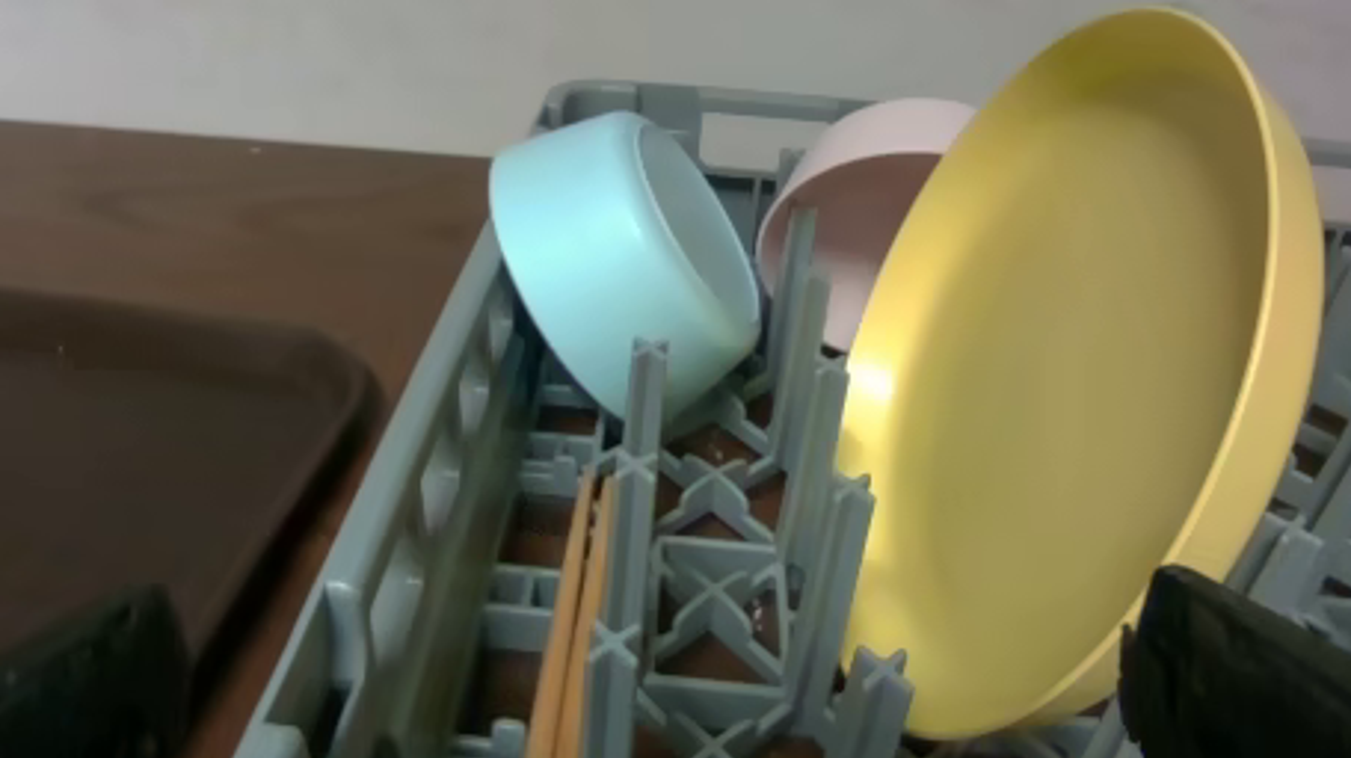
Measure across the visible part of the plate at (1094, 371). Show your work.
Real size ≈ 15.8 cm
Edges: (941, 738), (1212, 27)
Apparent size = sqrt((1212 - 941)^2 + (738 - 27)^2) = 761 px
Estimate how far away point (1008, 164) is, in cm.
28.9
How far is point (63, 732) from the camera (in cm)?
7.5
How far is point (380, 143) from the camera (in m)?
0.614
